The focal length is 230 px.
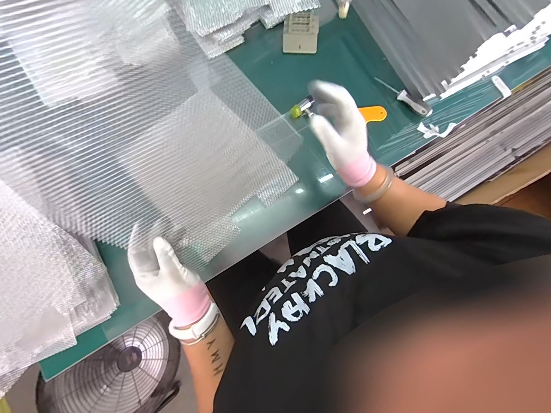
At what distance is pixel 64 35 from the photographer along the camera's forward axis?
0.417 meters

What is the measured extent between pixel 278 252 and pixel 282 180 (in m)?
0.714

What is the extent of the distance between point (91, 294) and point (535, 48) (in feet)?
3.606

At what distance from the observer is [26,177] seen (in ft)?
1.414

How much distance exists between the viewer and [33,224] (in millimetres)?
417

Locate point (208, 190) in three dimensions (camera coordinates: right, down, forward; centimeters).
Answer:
(-15.3, -3.7, 53.6)

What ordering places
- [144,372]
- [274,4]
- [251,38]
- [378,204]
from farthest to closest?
1. [144,372]
2. [251,38]
3. [274,4]
4. [378,204]

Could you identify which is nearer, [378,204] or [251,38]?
[378,204]

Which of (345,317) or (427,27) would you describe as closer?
(345,317)

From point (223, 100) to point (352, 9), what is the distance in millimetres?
417

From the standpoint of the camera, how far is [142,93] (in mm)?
495

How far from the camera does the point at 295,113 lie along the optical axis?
0.557 m

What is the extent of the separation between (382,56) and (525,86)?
0.576 m

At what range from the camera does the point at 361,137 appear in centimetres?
35.0

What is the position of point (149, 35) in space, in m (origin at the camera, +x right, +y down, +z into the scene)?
(-0.245, -0.332, 0.456)

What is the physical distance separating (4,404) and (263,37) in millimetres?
1911

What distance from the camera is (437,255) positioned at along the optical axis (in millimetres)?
258

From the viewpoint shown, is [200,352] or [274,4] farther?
[274,4]

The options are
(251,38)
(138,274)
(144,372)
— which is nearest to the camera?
(138,274)

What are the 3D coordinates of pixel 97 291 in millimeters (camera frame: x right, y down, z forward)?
(-332, 160, 438)

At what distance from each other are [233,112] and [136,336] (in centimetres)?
92.4

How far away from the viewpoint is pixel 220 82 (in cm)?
54.9

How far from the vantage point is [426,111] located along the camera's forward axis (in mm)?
552
